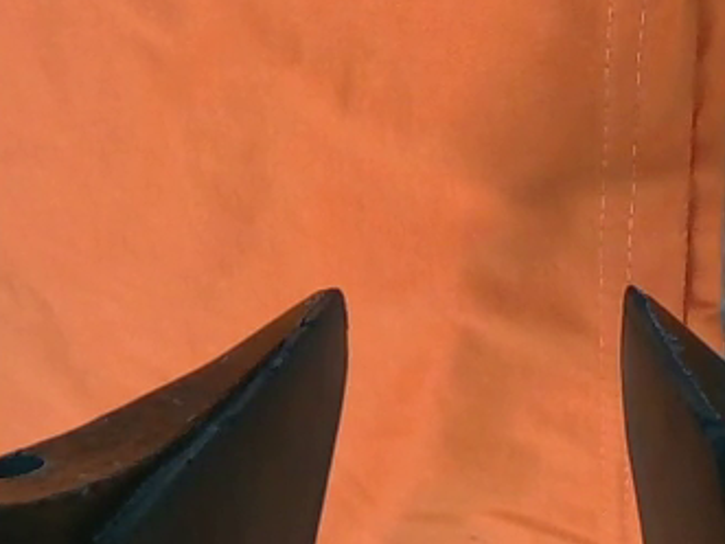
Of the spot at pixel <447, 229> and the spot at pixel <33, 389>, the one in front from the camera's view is the spot at pixel <447, 229>.
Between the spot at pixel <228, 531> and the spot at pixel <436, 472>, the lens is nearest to the spot at pixel <228, 531>.
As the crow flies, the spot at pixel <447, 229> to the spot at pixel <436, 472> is 7.3 cm.
